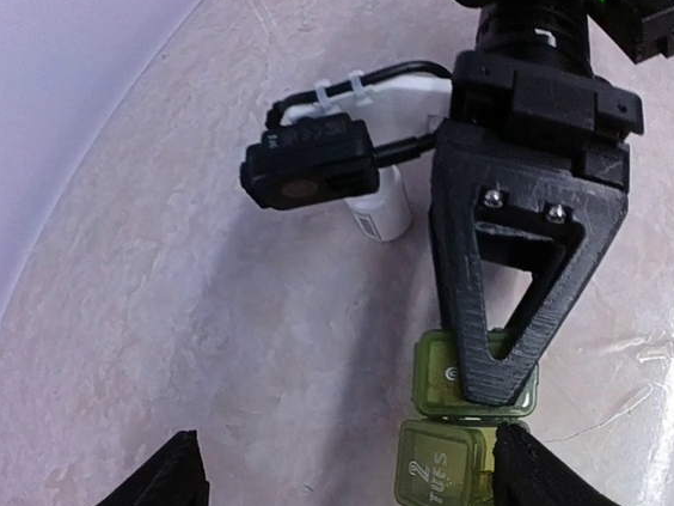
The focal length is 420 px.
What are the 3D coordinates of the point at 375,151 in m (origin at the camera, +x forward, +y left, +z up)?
(0.161, -0.015, 0.040)

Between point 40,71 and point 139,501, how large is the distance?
52.3 cm

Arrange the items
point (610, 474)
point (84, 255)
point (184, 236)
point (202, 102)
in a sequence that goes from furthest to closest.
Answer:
point (202, 102), point (84, 255), point (184, 236), point (610, 474)

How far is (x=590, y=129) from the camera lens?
0.344ft

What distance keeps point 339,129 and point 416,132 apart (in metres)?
0.032

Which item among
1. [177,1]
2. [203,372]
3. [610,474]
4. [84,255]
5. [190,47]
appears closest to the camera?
[610,474]

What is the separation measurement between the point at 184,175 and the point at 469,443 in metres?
0.318

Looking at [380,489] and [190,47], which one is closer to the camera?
[380,489]

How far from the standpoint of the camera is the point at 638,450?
0.155 meters

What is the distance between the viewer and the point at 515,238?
0.453ft

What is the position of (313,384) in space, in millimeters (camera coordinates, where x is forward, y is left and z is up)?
(229, 13, -74)

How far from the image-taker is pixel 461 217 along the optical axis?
0.413 ft

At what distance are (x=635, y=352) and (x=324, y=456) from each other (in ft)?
0.568

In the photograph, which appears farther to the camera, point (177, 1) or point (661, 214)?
point (177, 1)

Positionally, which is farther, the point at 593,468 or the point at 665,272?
the point at 665,272

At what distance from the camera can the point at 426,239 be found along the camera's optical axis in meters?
0.246

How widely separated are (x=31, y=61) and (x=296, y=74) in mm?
332

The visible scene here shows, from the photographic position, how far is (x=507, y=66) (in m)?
0.114

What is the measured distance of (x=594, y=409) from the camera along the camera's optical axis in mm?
173

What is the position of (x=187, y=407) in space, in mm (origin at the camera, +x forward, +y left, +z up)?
(248, 96, -99)

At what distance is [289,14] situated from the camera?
418 mm

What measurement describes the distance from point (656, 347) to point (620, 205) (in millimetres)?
117

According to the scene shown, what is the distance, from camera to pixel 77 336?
31.1cm
